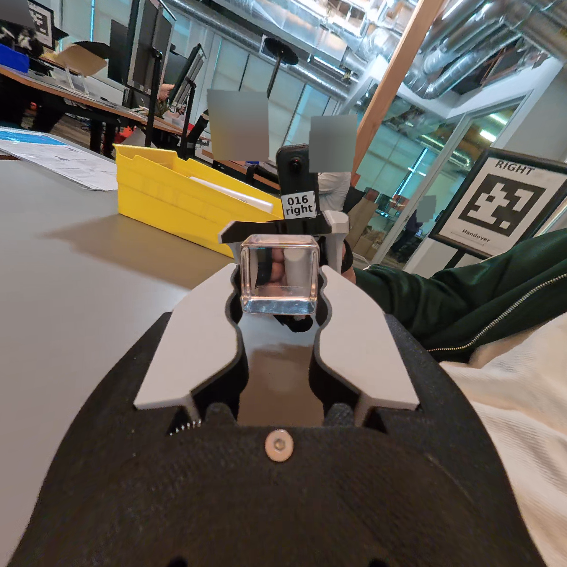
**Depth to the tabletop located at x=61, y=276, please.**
0.233 m

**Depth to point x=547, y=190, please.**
0.683 m

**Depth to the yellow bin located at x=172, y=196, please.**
0.372 m

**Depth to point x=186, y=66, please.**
1.212 m

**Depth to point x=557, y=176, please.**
0.669 m

